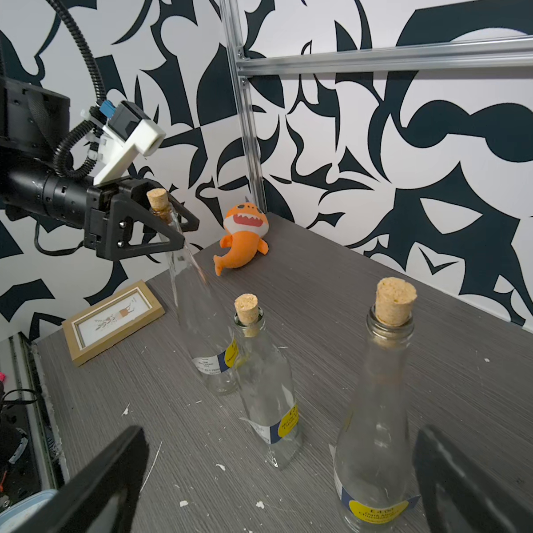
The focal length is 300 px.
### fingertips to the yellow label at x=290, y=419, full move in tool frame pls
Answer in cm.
You'd move 0.4 cm right, 23.0 cm down and 18.9 cm forward.

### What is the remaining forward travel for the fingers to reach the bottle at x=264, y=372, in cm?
Estimated 17.2 cm.

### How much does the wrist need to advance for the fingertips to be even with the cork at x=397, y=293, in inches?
About 3.3 in along the axis.

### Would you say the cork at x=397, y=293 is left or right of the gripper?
Right, no doubt.

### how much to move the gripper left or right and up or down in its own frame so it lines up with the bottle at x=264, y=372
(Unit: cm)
The sideways and vertical offset from the gripper's axis to the bottle at x=264, y=372 is 2.5 cm left and 14.3 cm down.

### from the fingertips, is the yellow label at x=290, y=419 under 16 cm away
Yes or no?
no

